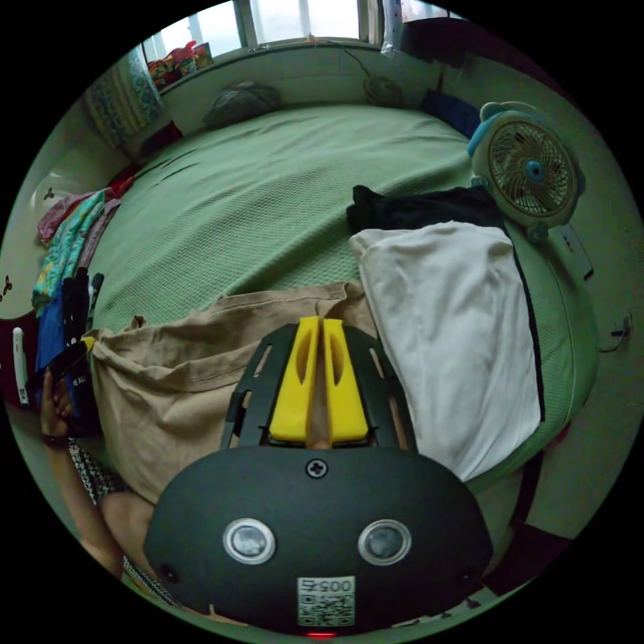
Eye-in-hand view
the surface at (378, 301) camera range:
20 centimeters
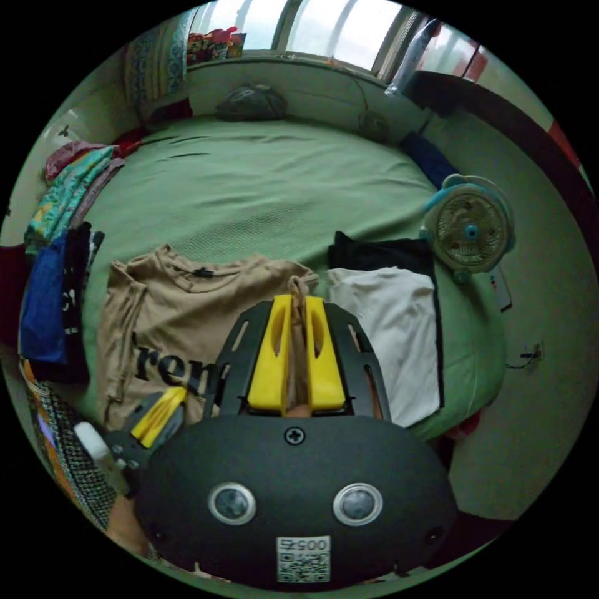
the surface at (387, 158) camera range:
78 centimeters
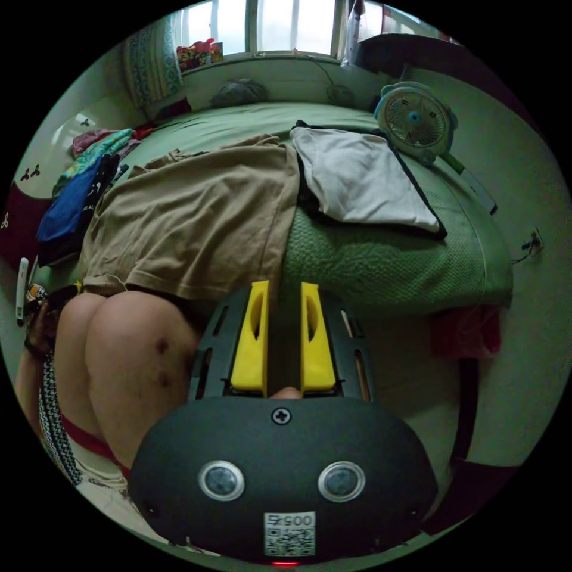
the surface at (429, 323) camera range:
75 centimeters
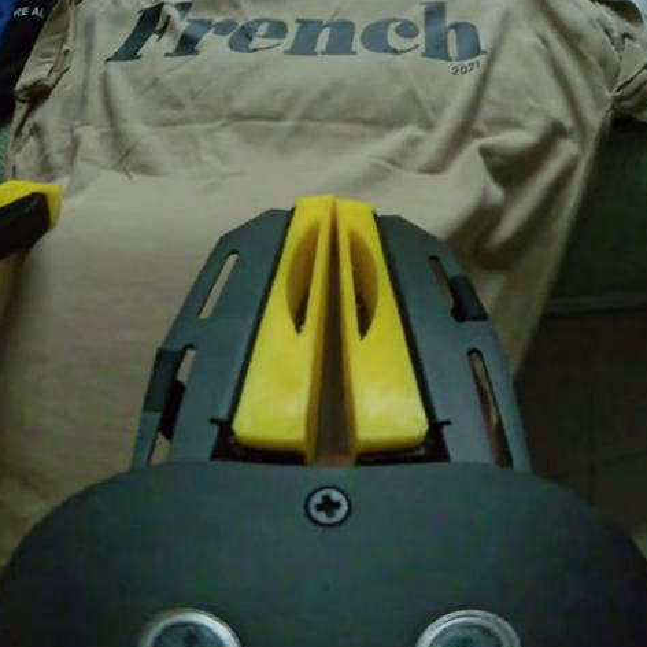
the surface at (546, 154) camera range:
25 centimeters
